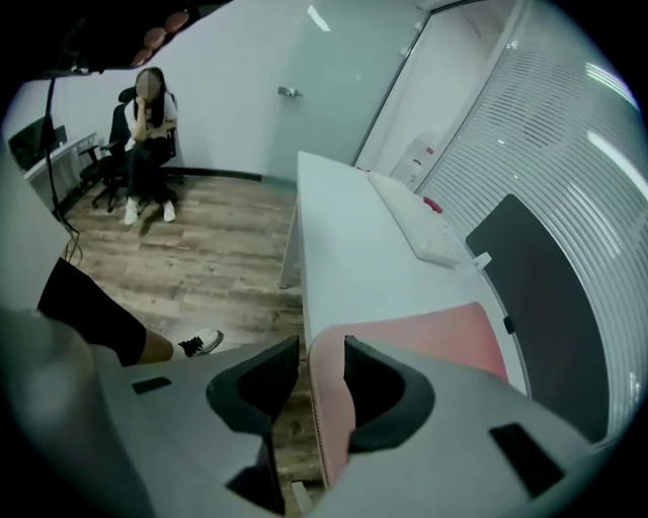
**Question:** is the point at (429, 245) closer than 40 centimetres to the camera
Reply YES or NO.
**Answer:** YES

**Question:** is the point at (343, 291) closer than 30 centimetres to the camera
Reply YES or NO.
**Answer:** YES

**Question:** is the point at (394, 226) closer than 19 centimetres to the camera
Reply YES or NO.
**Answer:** NO

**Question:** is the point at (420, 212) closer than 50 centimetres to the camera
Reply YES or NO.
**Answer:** YES

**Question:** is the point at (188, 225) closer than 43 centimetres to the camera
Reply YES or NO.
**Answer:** NO

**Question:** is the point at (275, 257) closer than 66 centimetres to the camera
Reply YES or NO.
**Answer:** NO

